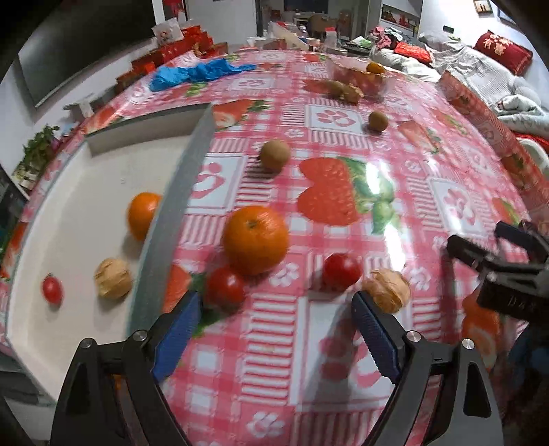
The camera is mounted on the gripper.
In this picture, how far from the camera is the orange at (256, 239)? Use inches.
4.2 inches
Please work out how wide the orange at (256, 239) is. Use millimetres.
36 millimetres
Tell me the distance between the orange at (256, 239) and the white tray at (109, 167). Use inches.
8.8 inches
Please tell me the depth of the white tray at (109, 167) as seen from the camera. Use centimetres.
18.7 centimetres
